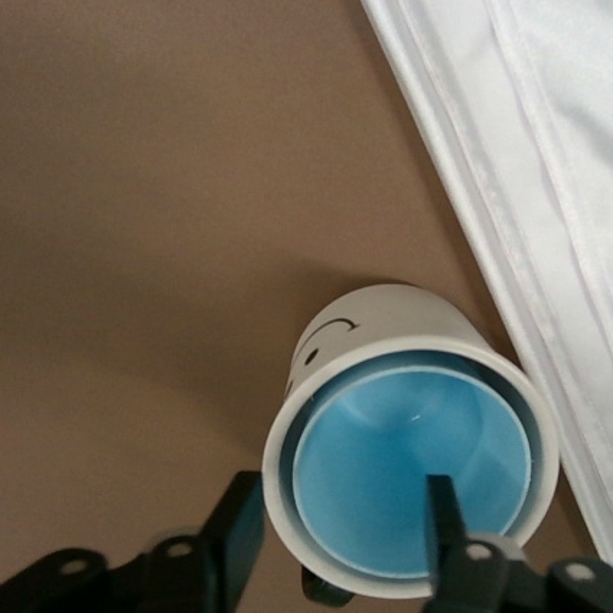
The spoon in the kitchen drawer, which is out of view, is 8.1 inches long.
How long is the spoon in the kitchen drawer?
8.1 inches
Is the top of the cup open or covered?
The top of the cup is open.
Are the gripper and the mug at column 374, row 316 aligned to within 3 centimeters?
no
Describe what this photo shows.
A pale cup with a blue inside sits on a plain brown surface, with black gripper fingers reaching in at the bottom of the photo. White fabric-like material with a straight edge fills the upper right.
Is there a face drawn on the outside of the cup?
Yes, part of a simple face is drawn on its outside.
